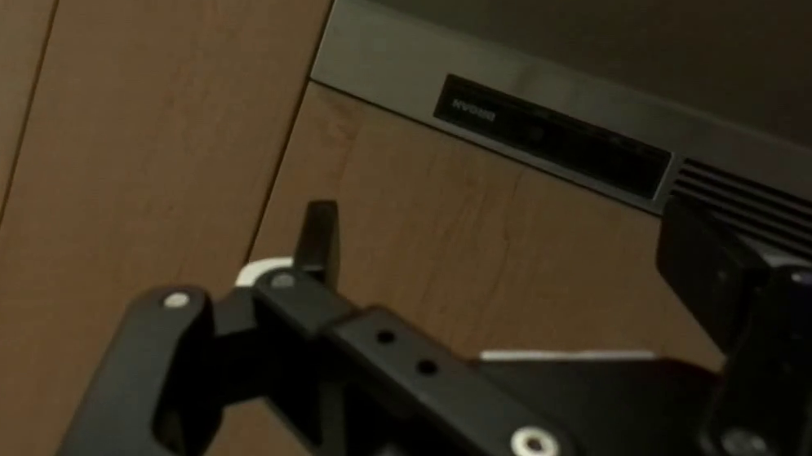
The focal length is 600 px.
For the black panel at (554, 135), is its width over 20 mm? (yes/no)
yes
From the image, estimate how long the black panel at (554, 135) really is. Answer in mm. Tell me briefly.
Roughly 142 mm.
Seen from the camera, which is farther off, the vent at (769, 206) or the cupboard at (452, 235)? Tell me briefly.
Looks like the cupboard.
